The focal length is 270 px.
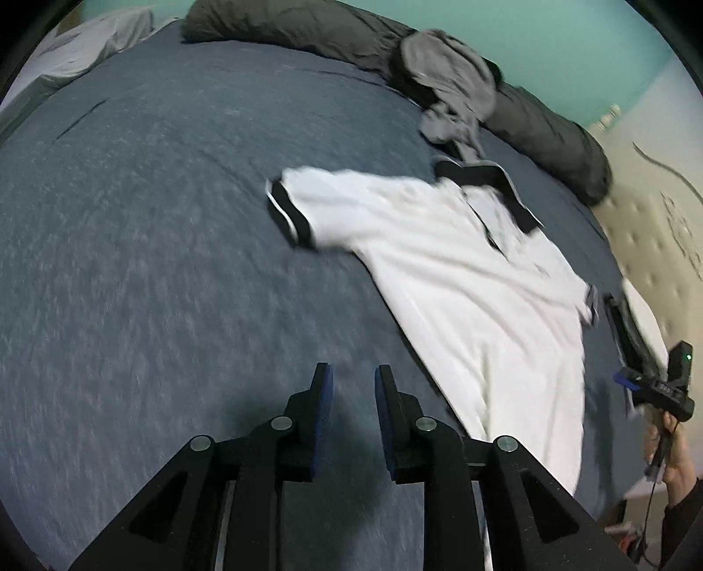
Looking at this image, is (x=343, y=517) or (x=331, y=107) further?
(x=331, y=107)

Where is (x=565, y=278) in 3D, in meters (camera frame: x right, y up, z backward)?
(0.457, 0.041, -0.446)

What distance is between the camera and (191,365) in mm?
179

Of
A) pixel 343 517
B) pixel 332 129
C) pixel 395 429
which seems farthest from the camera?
pixel 332 129

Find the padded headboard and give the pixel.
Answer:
(659, 229)

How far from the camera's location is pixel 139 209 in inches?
8.16

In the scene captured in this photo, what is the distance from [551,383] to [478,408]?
0.559 feet

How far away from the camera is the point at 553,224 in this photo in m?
0.59

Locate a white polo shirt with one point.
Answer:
(475, 281)

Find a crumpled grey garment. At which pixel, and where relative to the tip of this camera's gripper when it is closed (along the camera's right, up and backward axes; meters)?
(452, 88), offset (0.290, 0.637, -0.435)

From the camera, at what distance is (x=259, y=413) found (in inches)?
7.28

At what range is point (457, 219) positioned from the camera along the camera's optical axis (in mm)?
349

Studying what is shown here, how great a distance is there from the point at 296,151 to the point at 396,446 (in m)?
0.36

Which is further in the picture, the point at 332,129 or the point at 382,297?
the point at 332,129

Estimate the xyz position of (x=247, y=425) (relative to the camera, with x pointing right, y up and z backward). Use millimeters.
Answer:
(-79, -96, -177)

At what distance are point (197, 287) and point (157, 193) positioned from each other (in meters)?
0.13

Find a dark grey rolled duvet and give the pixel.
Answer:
(333,34)

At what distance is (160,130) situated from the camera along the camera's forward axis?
26.0 centimetres

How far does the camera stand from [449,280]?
0.30m

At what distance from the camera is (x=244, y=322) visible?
8.33 inches

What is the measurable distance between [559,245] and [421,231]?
522 millimetres

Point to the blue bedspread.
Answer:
[154, 263]
